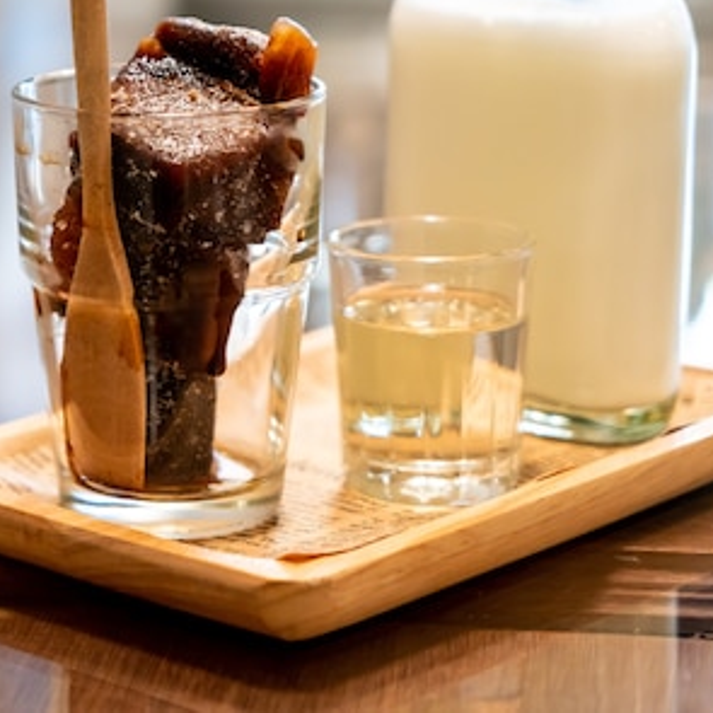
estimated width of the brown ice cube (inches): 1.8
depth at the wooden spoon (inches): 27.0
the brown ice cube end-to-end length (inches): 4.0
